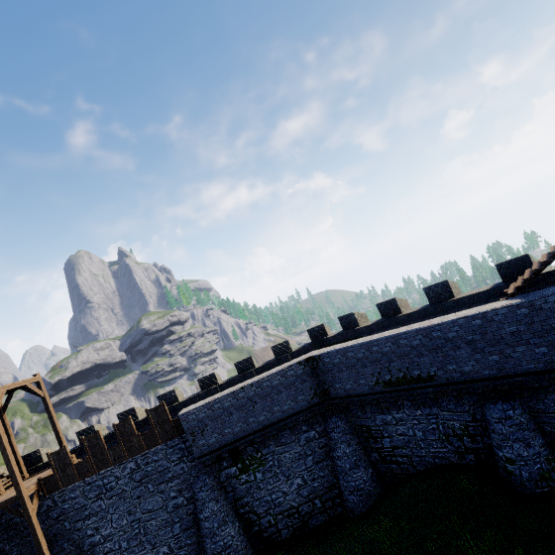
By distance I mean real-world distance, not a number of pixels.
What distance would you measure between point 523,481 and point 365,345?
298 inches

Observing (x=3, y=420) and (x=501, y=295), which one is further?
(x=3, y=420)

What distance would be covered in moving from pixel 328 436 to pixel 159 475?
9.97m

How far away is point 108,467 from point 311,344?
14.3 m

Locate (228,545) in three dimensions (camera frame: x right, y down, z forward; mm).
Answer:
(-2561, 14108, 16161)

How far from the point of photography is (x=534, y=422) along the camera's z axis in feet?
39.1

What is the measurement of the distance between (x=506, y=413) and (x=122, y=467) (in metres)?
19.5

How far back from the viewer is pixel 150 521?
17533 mm

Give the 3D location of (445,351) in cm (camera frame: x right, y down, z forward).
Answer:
(709, 314, 1323)

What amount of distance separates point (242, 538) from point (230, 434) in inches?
213

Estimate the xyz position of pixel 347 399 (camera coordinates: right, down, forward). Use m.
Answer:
(3.85, 6.74, 17.12)

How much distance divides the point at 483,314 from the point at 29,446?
96709 mm

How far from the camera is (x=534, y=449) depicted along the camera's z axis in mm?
11461

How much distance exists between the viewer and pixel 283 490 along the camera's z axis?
1781 cm

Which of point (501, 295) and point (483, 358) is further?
point (501, 295)

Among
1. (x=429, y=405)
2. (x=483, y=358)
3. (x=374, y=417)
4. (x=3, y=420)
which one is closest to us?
(x=483, y=358)

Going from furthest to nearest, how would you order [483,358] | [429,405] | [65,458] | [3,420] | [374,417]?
[3,420]
[65,458]
[374,417]
[429,405]
[483,358]

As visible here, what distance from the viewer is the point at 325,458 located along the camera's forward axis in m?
18.0

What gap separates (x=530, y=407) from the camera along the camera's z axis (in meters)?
12.1

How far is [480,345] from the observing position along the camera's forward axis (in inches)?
487

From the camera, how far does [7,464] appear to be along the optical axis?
54.5 ft

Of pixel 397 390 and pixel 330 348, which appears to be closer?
pixel 397 390

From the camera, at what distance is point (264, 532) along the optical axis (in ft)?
57.6
